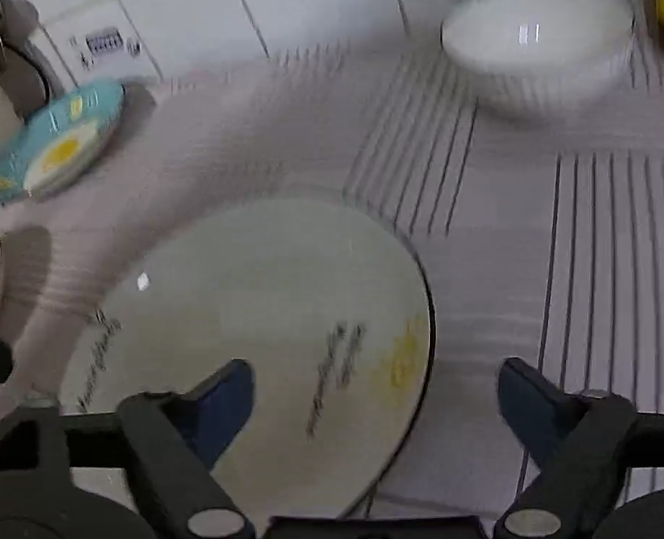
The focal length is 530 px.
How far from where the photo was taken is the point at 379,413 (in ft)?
0.599

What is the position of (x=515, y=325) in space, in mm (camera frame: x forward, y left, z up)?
(186, -67, -21)

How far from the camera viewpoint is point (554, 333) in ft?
0.579

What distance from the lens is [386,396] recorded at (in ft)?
0.609

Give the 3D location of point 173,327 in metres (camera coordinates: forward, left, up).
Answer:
(0.253, 0.079, -0.029)

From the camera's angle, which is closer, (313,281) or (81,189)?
(313,281)

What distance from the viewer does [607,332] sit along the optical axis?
0.168m

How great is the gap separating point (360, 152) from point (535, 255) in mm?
132

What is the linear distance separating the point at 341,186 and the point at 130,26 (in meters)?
0.410

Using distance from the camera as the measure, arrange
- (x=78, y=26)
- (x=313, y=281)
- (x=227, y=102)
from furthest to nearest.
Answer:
(x=78, y=26)
(x=227, y=102)
(x=313, y=281)

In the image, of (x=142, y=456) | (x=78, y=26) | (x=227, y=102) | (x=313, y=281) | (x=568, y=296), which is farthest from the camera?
(x=78, y=26)

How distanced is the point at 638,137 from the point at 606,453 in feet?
0.693

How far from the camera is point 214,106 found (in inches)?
17.25

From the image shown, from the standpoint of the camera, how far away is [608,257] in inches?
7.38

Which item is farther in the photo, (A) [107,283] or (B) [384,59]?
(B) [384,59]

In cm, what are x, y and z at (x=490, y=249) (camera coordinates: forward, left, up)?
(21.5, -6.6, 0.8)

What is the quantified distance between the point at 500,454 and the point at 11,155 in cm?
62.7

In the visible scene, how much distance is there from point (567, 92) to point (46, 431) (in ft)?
0.906

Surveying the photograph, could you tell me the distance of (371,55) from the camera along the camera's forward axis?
392 millimetres

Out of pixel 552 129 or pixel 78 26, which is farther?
pixel 78 26

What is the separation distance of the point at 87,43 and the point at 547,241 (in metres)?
0.597

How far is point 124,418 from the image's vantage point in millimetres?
86

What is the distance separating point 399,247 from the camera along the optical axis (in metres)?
0.231
